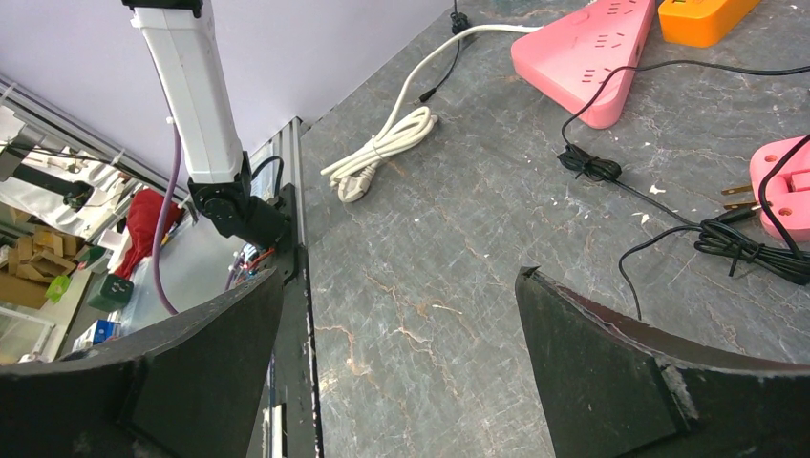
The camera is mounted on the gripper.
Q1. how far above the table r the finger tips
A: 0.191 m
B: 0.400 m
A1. A

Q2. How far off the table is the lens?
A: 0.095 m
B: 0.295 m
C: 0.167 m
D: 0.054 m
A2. B

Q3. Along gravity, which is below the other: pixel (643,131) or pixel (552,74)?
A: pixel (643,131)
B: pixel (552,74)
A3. A

